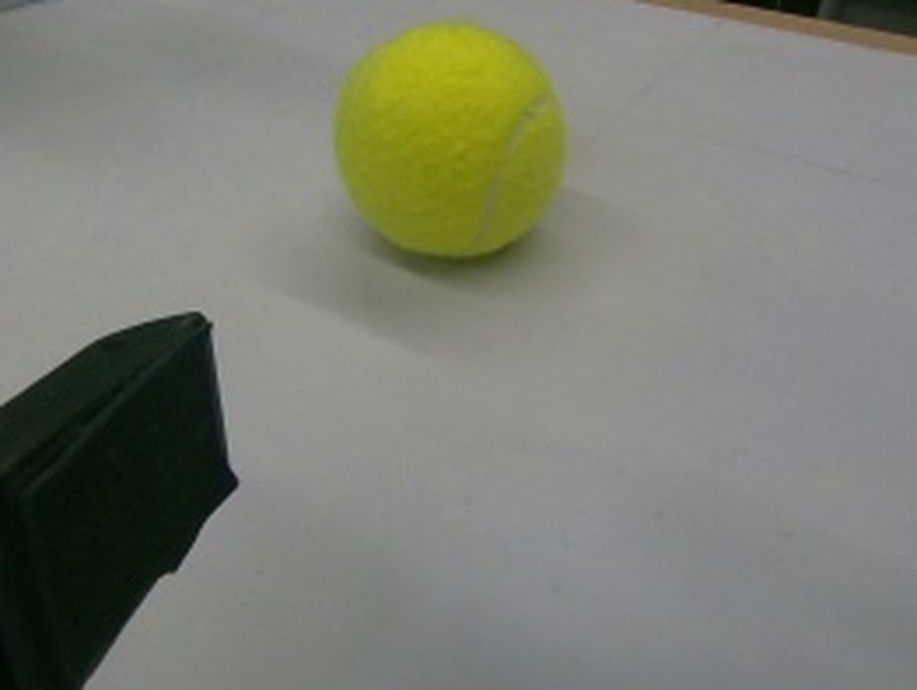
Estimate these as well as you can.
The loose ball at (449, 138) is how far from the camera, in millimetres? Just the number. 192
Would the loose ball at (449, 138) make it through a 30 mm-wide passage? No.
